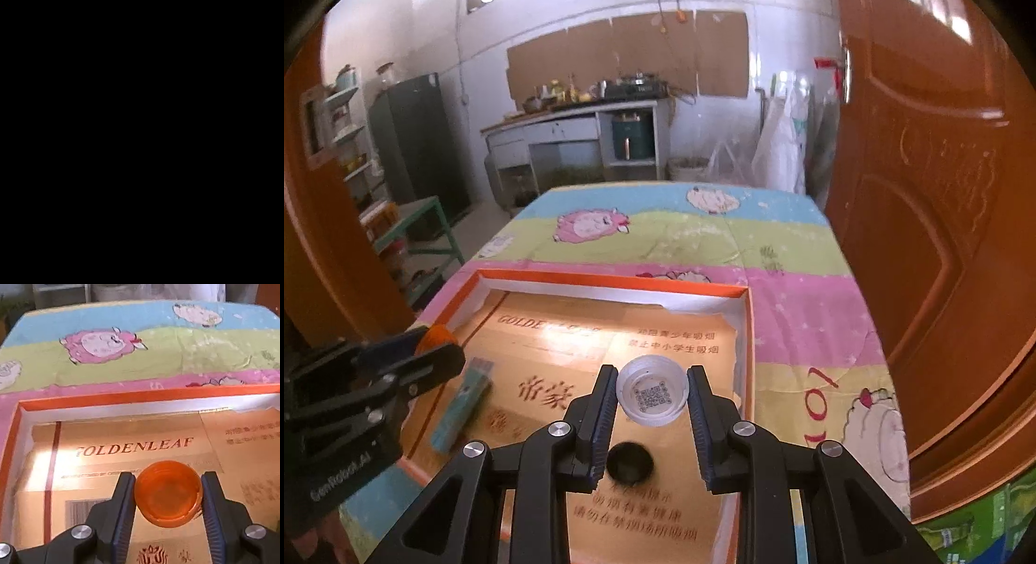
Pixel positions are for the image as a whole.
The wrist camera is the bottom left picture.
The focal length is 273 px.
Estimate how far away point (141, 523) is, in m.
0.19
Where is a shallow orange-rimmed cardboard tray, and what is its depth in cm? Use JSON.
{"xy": [154, 396], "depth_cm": 26.8}
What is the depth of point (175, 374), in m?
0.34
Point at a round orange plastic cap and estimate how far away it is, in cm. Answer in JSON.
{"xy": [167, 493], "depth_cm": 11.7}
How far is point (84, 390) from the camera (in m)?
0.31
